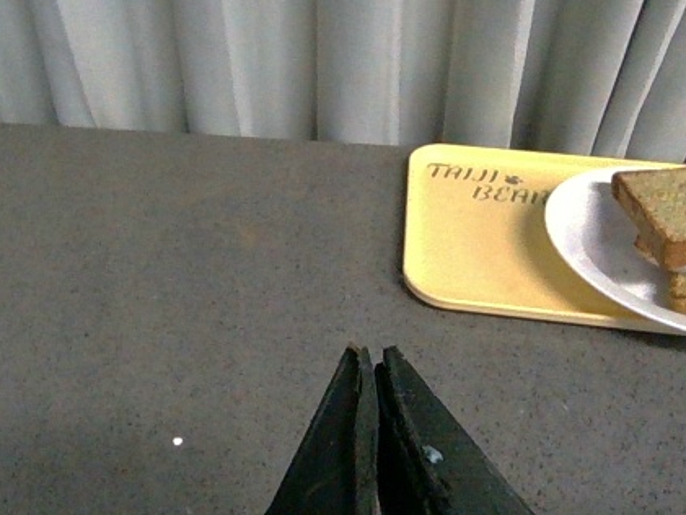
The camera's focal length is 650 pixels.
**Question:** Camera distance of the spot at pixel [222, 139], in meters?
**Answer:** ~0.664 m

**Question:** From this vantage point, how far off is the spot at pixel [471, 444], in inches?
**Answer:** ~3.1 in

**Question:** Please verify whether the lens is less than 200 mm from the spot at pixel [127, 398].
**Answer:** No

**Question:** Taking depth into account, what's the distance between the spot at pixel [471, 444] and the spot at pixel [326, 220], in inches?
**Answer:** ~18.4 in

